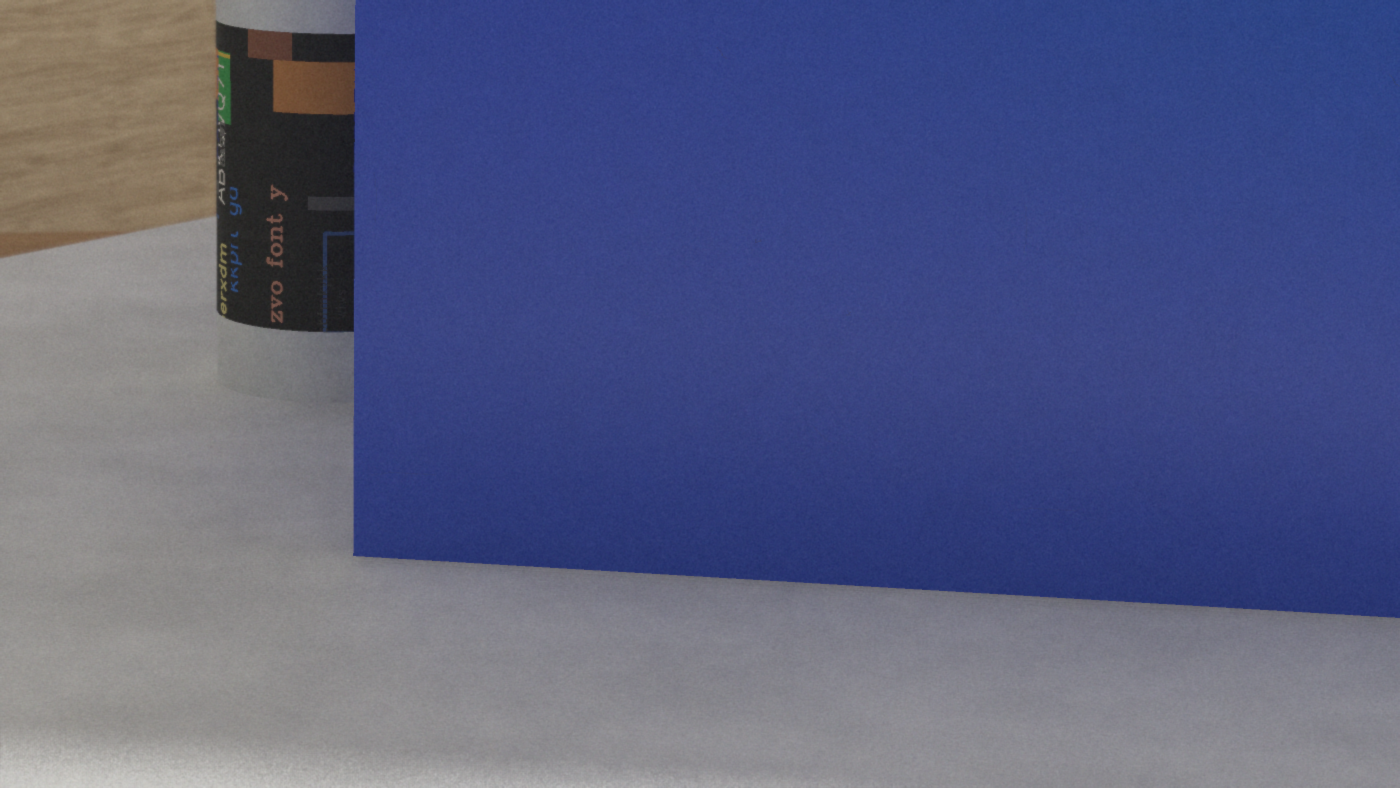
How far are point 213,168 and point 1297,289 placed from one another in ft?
8.167

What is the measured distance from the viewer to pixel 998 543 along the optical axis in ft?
2.048

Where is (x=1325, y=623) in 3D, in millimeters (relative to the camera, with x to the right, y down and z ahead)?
(105, 39, 614)

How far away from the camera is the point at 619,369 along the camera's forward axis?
2.056 ft

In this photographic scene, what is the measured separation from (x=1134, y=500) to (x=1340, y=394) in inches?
1.53

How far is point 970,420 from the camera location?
62.0 centimetres

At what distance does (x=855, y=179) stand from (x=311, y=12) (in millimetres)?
172

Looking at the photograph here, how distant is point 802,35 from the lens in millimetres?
610

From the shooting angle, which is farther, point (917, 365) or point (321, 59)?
point (321, 59)

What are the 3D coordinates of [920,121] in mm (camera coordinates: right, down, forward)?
(37, -46, 611)

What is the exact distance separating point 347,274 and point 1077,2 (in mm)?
208

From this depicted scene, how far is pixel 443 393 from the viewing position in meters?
0.632

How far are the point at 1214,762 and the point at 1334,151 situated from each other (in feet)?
0.385

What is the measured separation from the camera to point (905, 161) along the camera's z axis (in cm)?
61.2

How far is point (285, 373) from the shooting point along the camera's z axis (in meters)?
0.760

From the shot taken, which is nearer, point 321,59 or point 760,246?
point 760,246

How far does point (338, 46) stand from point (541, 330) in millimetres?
140

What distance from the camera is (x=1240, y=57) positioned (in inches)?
23.67

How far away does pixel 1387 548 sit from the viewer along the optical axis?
2.019 ft

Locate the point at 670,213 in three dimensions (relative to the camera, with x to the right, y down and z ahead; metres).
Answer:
(-0.005, -0.031, 0.620)

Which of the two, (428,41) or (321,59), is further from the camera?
(321,59)
